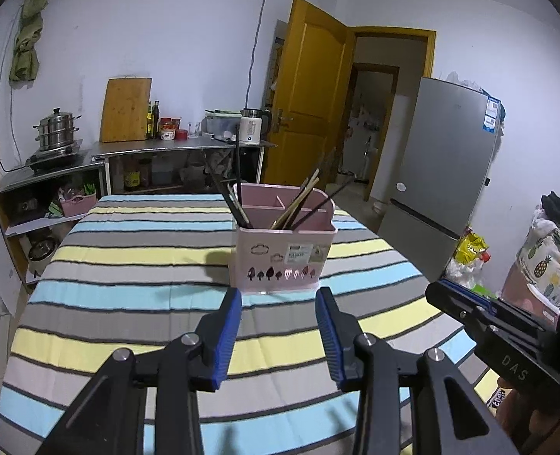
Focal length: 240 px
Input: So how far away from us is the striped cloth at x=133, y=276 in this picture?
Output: It's 317 mm away.
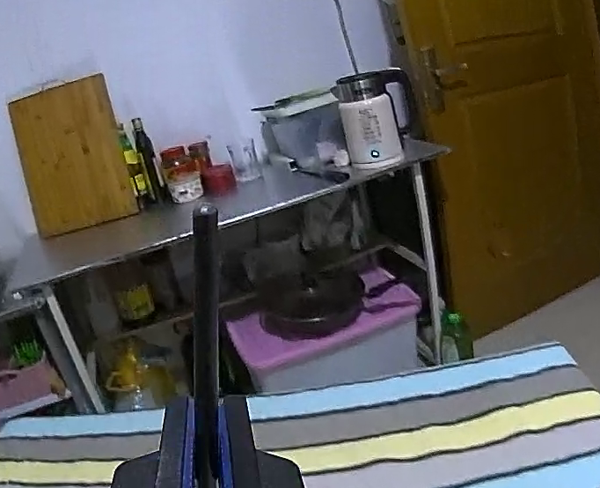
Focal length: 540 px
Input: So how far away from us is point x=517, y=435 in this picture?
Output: It's 464 mm away.
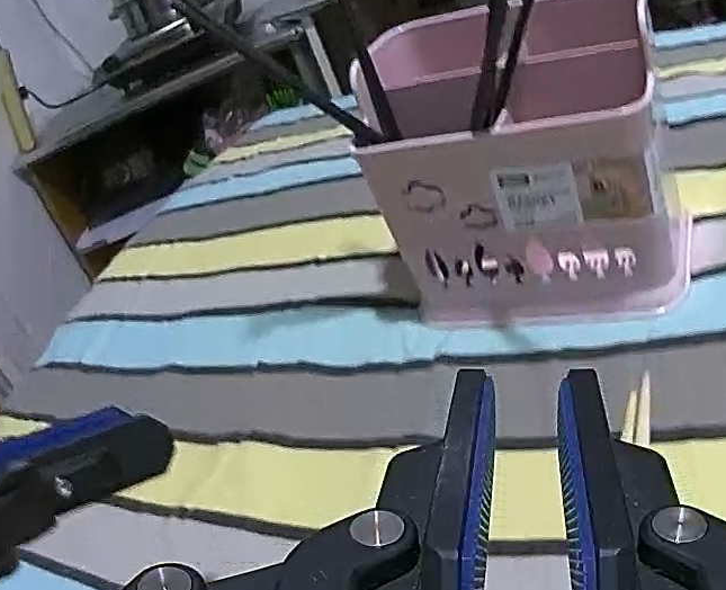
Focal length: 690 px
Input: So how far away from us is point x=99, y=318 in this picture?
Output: It's 539 mm away.
